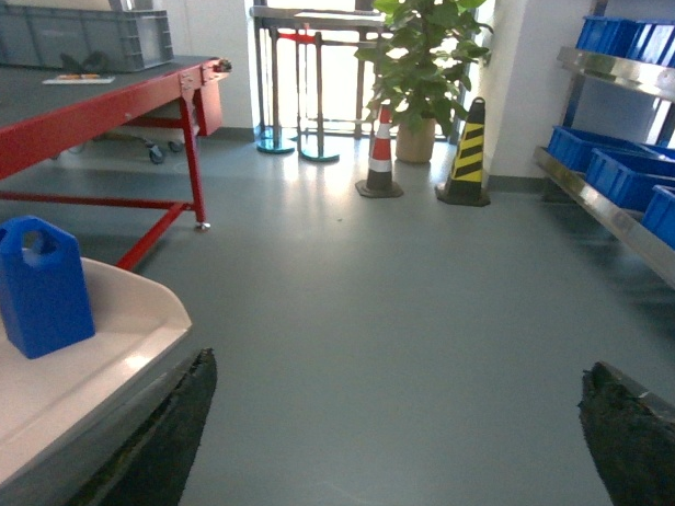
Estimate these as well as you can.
The camera is separated from the point at column 82, row 287 by 11.8 in.
The point at column 151, row 329 and the point at column 621, row 64 differ in depth, and the closer of them is the point at column 151, row 329.
The estimated depth of the point at column 590, row 44 from the camera is 87.0 in.
Ranking the point at column 60, row 252 and the point at column 134, row 440 by depth, the farther comes out as the point at column 60, row 252.
The distance from the camera to the point at column 607, row 449 is 3.4 in.
Measured point to point, the point at column 82, row 287 and the point at column 621, row 64 are 89.1 in apart.
